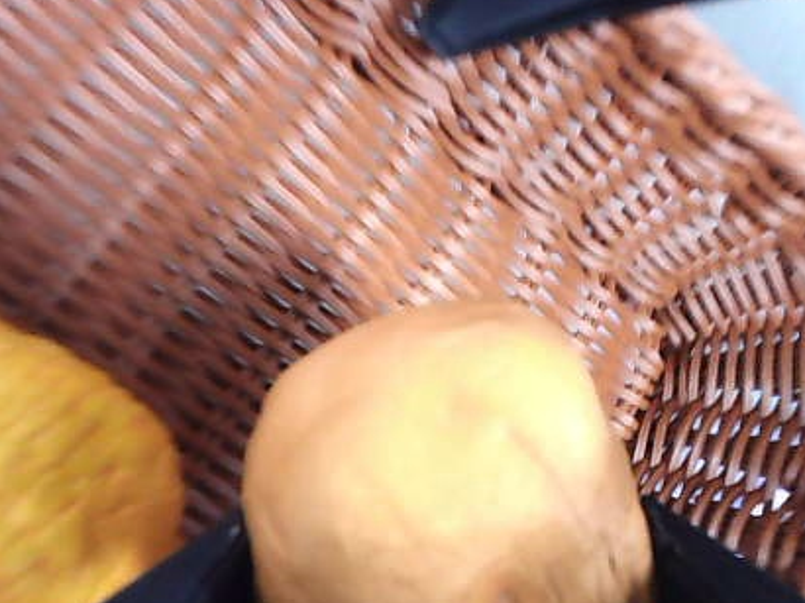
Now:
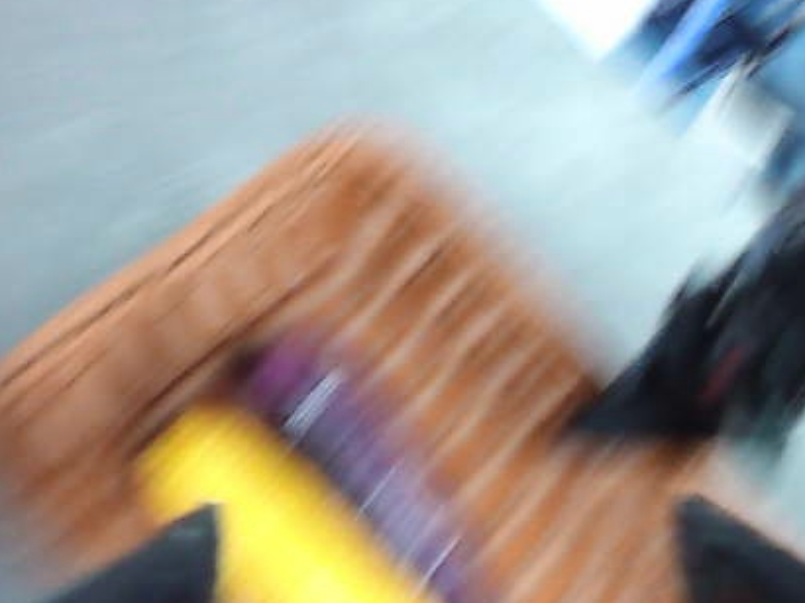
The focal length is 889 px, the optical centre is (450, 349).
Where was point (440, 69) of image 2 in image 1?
out of view
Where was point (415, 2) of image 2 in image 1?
out of view
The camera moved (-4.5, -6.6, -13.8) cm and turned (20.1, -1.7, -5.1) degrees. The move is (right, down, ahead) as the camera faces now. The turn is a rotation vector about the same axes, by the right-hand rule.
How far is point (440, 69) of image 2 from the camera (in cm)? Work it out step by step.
In image 1: out of view, so can't triangulate
Depth by eye ≈ 79.8 cm
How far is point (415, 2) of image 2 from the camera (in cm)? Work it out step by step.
In image 1: out of view, so can't triangulate
Depth by eye ≈ 84.0 cm
